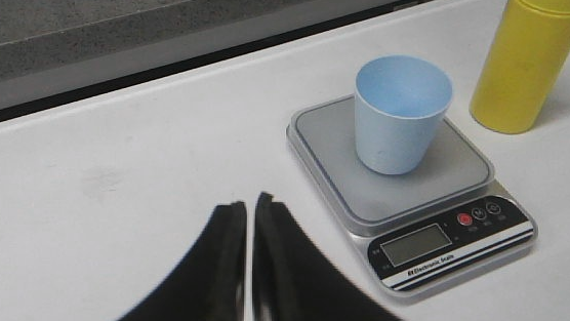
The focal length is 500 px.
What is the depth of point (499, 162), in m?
0.488
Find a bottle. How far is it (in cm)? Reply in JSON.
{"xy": [535, 35], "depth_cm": 42.8}
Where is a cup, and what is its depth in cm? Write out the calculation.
Pixel: (403, 96)
Endpoints: (403, 55), (403, 173)
Size in the image = 173 − 55 = 118 px
Actual size ≈ 9.9 cm
Distance = focal length × actual size ÷ size in the image = 500 × 9.9 ÷ 118 = 41.9 cm
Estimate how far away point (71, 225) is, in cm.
45.9
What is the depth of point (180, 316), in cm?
6.9
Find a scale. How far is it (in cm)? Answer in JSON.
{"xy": [430, 227], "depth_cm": 41.7}
